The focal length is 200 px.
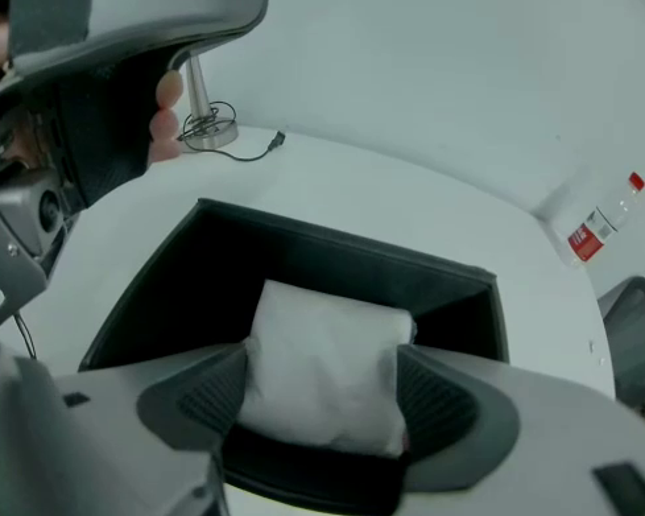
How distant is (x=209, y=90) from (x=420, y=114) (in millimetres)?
552

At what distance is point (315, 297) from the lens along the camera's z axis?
0.104 m

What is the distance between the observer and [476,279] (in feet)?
0.320

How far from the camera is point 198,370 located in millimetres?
57

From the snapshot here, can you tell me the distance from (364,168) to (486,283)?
0.980ft

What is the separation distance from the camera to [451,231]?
0.262 metres

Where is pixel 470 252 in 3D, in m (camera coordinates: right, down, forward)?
(0.204, -0.005, 0.242)

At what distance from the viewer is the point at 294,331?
3.82 inches

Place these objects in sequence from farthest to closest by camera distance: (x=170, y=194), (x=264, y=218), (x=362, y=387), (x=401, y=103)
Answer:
(x=401, y=103)
(x=170, y=194)
(x=264, y=218)
(x=362, y=387)

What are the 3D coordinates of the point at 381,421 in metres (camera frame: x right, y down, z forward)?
(0.029, 0.078, 0.079)

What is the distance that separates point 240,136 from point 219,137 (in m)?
0.060

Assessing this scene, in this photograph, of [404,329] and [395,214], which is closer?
[404,329]

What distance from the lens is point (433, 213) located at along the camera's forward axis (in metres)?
0.282

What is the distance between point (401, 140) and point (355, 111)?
115mm

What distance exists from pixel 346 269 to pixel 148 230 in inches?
10.93

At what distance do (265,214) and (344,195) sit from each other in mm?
197

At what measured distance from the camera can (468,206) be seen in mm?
303

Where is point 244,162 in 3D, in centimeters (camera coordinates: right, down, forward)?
(-14.0, -17.2, 32.1)

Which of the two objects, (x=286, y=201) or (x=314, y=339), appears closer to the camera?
(x=314, y=339)

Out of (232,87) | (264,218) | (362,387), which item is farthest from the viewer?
(232,87)

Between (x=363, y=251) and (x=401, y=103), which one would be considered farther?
(x=401, y=103)

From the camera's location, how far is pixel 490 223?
0.932 feet

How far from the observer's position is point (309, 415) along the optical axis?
0.264 ft
